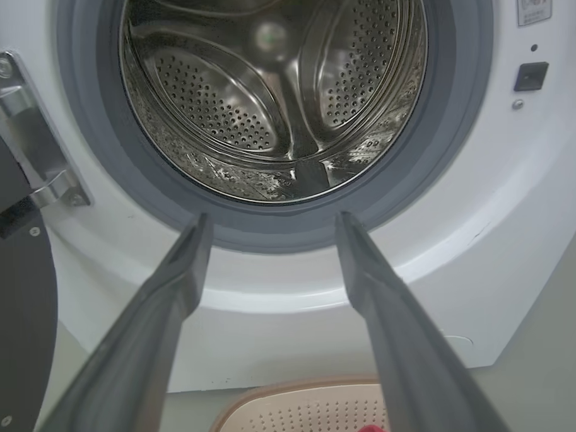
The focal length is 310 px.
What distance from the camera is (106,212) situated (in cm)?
31.4

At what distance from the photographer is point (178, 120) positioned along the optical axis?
62.2cm

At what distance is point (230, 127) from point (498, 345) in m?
0.609

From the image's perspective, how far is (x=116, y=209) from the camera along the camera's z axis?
0.313 m

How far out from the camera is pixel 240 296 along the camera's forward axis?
392 millimetres

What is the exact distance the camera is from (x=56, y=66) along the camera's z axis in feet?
0.750

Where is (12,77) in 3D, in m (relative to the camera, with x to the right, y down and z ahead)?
(-0.215, -0.108, 0.226)

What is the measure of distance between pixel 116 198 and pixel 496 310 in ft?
1.556

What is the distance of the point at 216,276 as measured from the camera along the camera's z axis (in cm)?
37.8

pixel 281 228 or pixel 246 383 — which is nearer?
pixel 281 228

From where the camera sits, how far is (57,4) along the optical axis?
0.203 metres

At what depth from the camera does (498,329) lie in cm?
44.2

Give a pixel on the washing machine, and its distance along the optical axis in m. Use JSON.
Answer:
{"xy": [509, 206], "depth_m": 0.305}

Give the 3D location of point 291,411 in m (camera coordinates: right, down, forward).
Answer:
(0.003, 0.260, 0.423)

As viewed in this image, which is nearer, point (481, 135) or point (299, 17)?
point (481, 135)

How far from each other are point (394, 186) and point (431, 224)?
0.228 feet

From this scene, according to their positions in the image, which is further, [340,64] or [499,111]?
[340,64]

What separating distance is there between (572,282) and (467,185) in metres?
0.550
